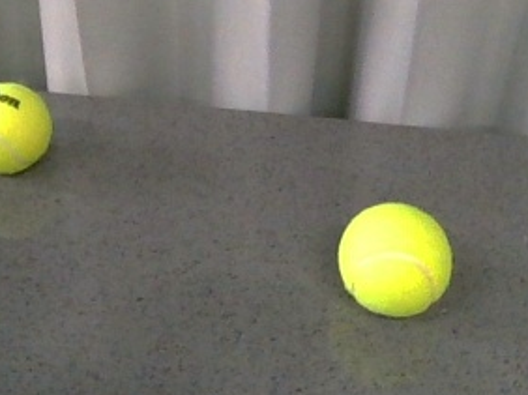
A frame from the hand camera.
Find the true width of the yellow Wilson ball seen at 396,251. Report lengths in mm. Leave out the unit.
65
